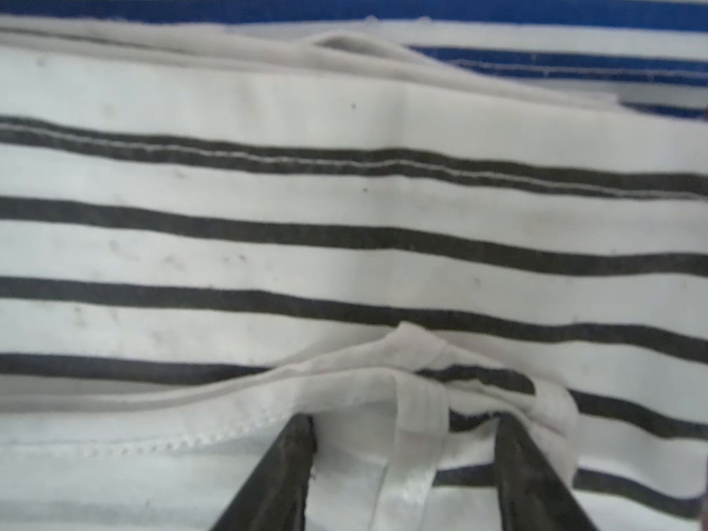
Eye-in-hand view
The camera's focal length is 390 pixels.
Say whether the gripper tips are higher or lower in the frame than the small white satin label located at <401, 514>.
higher
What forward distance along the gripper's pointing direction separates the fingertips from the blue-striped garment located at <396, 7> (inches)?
0.9 in
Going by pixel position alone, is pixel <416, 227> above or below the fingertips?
above
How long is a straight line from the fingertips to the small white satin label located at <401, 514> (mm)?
16 mm
